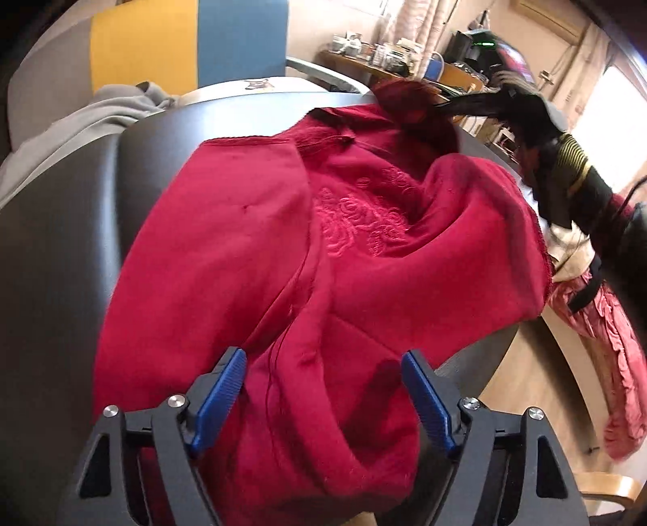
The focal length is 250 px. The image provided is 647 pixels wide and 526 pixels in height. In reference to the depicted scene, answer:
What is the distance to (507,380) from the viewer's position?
879 millimetres

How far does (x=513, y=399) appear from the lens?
832 mm

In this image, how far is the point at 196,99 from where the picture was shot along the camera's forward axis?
1.987 feet

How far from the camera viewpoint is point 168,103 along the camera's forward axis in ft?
1.930
